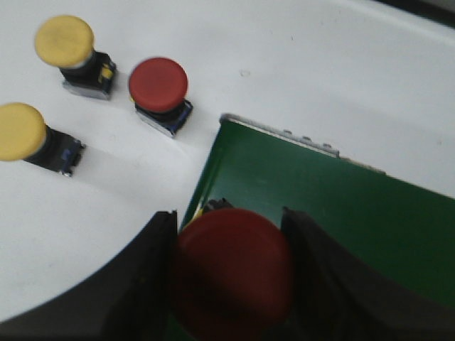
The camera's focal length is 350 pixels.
camera depth of the red button at (158,81) (cm):
23
gripper opening for the red button at (158,81) (cm):
4
the yellow button at (23,126) z distance from camera (cm):
22
